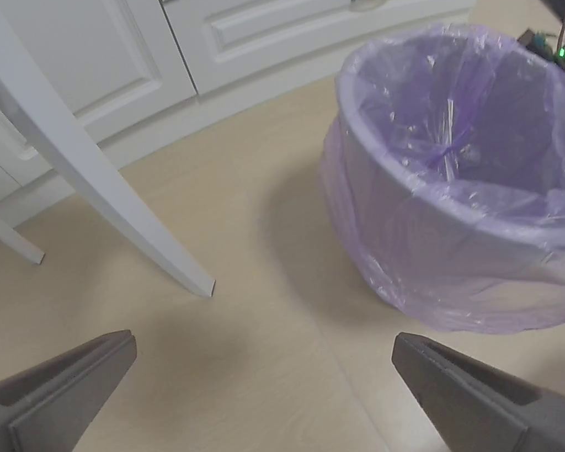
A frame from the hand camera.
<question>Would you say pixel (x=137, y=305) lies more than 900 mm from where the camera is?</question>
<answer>no</answer>
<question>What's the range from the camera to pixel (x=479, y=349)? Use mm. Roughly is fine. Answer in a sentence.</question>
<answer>The distance between the camera and pixel (x=479, y=349) comes out to 297 mm.</answer>
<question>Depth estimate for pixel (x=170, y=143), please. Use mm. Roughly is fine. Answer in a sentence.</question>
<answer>The photo places pixel (x=170, y=143) at a depth of 549 mm.</answer>
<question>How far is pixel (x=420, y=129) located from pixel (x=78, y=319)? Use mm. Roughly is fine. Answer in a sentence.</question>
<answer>distance from pixel (x=420, y=129) to pixel (x=78, y=319) is roughly 536 mm</answer>
